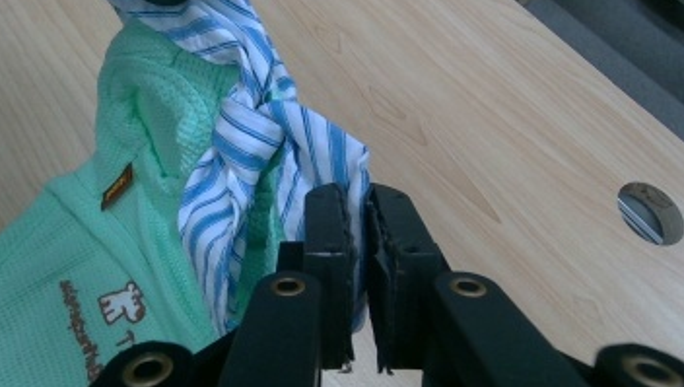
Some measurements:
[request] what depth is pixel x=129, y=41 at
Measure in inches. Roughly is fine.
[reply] About 5 in.
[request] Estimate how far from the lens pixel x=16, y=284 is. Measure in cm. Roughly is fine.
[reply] About 21 cm.
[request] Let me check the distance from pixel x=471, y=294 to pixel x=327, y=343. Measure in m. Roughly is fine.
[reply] About 0.03 m.
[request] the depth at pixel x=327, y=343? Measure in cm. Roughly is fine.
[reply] About 8 cm.
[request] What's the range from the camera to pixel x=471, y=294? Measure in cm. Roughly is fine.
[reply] About 7 cm.
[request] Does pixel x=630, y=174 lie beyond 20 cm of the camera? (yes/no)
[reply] Yes.
